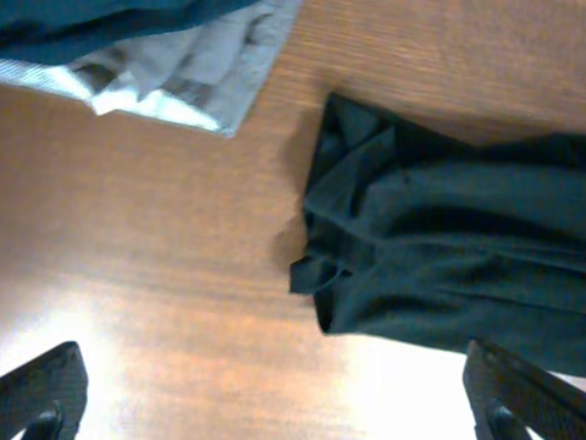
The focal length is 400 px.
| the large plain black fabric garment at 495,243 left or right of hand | right |
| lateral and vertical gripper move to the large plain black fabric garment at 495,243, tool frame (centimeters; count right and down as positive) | 16.6, 7.6 |
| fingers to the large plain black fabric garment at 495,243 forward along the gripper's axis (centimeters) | 19.3 |
